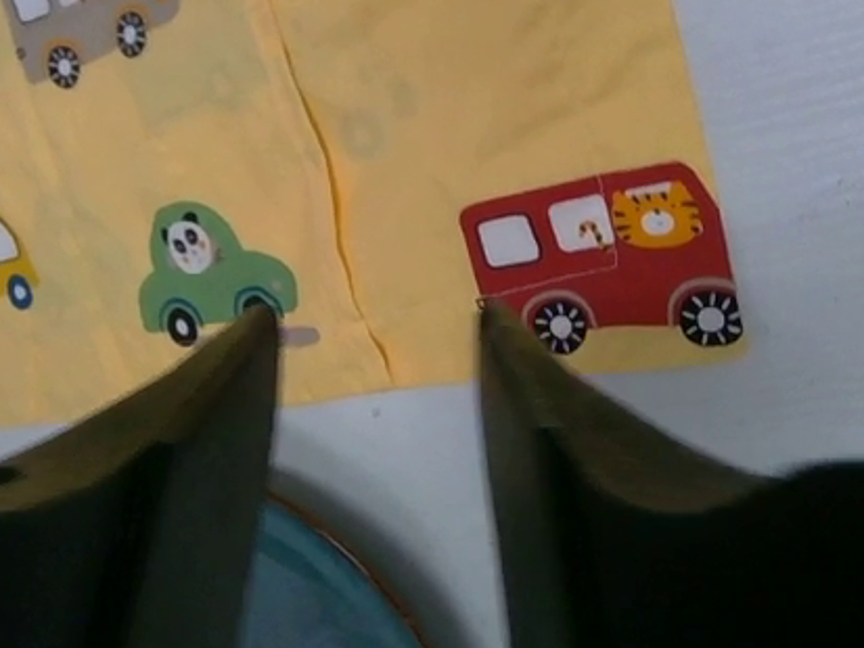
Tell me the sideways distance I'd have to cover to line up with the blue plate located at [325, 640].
2.7 cm to the left.
